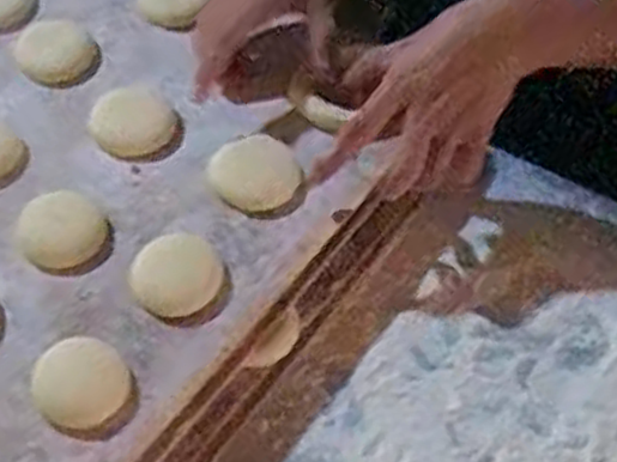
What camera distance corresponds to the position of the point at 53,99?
691 millimetres

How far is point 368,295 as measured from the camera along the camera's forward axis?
64.6 centimetres

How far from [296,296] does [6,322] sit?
0.624ft

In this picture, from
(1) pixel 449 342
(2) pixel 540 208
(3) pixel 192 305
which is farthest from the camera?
(2) pixel 540 208

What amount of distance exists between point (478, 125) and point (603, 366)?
189mm

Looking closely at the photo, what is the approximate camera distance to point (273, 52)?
66.4 cm

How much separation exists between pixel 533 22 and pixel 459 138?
0.297ft

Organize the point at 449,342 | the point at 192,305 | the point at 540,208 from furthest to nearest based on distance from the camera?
the point at 540,208 > the point at 449,342 > the point at 192,305

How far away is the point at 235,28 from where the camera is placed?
0.650 metres

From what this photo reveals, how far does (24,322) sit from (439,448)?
28.1 centimetres

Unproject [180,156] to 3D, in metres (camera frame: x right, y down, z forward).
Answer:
(-0.095, -0.055, 0.652)

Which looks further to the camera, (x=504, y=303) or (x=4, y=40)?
(x=4, y=40)

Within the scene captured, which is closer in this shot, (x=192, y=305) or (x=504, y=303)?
(x=192, y=305)

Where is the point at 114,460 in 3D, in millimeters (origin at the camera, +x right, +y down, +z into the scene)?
(-113, 133, 509)

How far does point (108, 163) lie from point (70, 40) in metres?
0.126

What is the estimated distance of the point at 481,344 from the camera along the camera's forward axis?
632 millimetres

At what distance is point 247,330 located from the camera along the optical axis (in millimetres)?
569

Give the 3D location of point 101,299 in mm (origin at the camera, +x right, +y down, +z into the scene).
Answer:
(-135, 45, 572)

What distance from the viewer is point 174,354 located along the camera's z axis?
1.793 ft

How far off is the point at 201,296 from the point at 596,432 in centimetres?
27.5

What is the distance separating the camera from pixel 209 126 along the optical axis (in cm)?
66.1

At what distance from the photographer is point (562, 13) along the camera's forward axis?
0.614m
